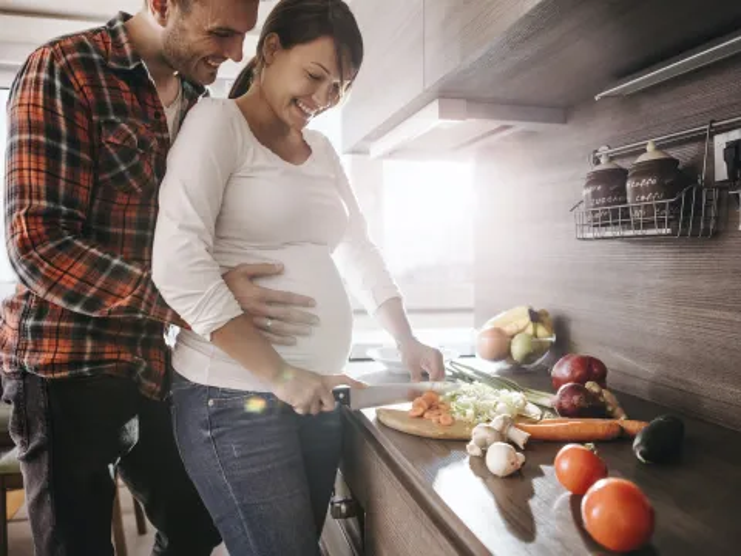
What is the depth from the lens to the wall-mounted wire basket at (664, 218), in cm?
103.0
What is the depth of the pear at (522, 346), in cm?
143.8
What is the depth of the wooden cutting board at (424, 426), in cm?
94.1
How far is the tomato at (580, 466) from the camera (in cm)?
69.9
